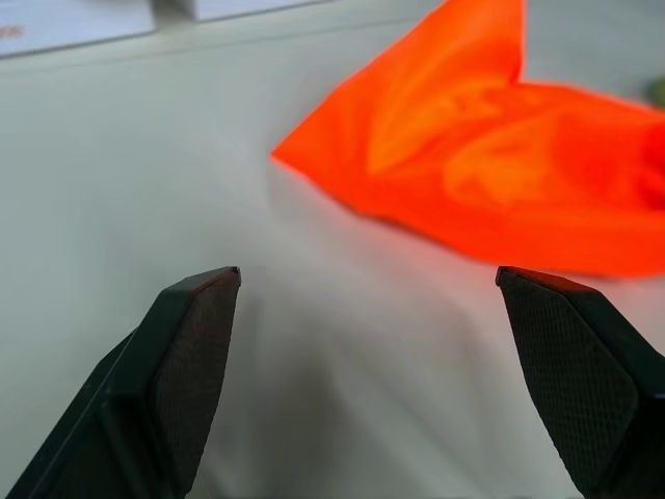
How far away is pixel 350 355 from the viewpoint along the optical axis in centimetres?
12.3

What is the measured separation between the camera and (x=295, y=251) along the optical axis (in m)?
0.148

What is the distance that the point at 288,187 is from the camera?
170mm

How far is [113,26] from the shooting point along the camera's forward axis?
24.7 cm

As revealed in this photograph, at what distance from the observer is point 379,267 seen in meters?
0.147

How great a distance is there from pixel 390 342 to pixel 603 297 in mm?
64

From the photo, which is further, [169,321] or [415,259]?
[415,259]

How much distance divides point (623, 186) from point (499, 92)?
0.069m

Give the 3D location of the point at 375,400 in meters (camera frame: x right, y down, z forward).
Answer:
(0.012, 0.042, 0.115)

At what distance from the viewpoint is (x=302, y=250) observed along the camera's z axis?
0.489 feet

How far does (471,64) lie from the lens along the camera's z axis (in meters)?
0.179

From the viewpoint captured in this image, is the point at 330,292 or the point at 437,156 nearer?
the point at 330,292

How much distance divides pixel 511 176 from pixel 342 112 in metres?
0.077

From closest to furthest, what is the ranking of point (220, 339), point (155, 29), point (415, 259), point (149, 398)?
point (149, 398)
point (220, 339)
point (415, 259)
point (155, 29)

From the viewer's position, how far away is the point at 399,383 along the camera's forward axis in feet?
0.390

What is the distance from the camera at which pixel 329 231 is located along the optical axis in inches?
6.16

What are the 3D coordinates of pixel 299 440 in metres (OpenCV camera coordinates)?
(-0.008, 0.049, 0.106)

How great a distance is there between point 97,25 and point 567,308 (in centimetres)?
28.8

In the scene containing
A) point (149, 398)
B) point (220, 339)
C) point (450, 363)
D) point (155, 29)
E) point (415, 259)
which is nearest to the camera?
point (149, 398)

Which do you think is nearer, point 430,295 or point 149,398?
point 149,398

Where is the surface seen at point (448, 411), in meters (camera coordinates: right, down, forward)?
(0.032, 0.045, 0.113)

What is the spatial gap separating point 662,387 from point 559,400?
0.021 m

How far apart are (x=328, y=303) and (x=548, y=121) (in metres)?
0.132
